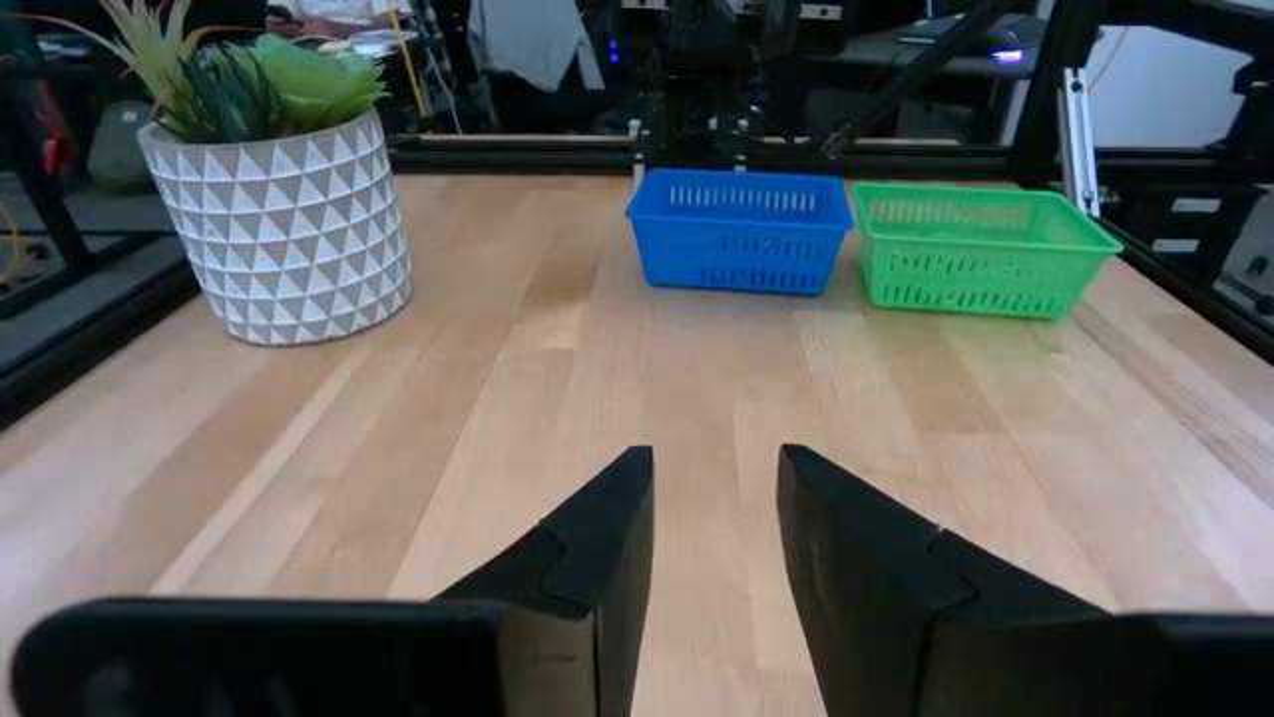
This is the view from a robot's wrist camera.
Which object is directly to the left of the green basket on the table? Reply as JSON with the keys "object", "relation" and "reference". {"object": "blue basket", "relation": "next to, on the left", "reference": "green basket"}
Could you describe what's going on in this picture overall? Two dark gripper fingers reach in over a light wooden tabletop that is mostly empty. Toward the back sit two plastic containers and, on the left, a potted plant. Behind the table is a dark frame and a cluttered room with cables and equipment.
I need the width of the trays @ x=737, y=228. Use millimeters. 140 millimetres.
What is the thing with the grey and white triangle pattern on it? A plant pot
